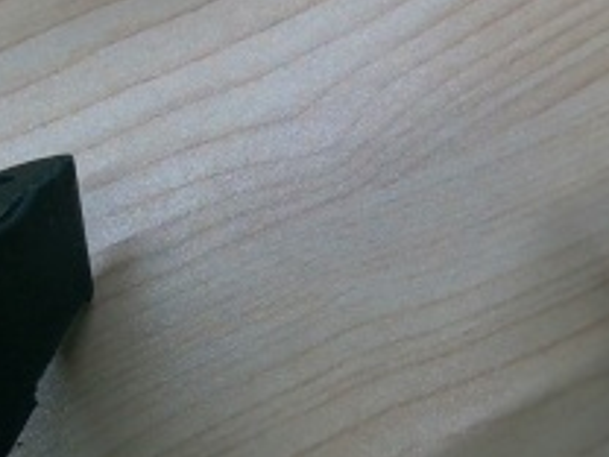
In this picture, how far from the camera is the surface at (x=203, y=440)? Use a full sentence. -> The distance from the camera to the surface at (x=203, y=440) is 9.7 cm.
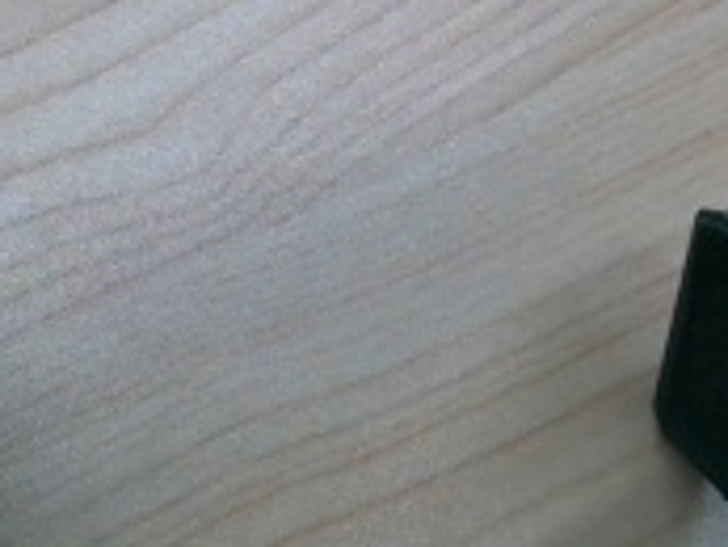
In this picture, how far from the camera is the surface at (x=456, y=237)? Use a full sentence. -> The distance from the camera to the surface at (x=456, y=237) is 11.6 cm.
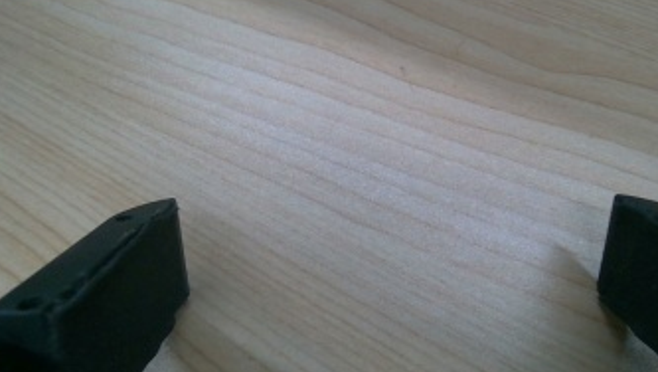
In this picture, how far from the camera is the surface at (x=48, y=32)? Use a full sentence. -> The distance from the camera to the surface at (x=48, y=32) is 13.6 cm.
